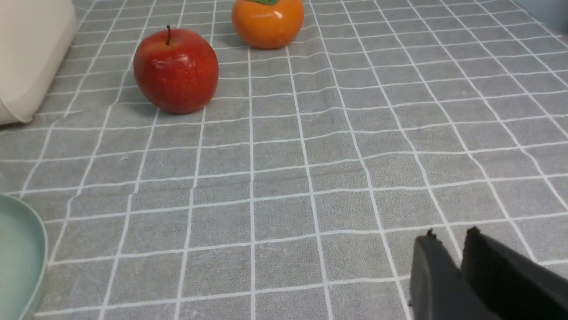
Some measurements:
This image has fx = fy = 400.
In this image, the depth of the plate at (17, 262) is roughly 286 millimetres.
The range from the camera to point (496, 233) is 290 millimetres.
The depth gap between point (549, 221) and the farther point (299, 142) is 79 millimetres.
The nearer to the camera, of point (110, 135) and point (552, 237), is point (552, 237).
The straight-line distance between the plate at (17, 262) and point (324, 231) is 220 millimetres.
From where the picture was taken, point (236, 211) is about 315 millimetres away.
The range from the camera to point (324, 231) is 297 millimetres.
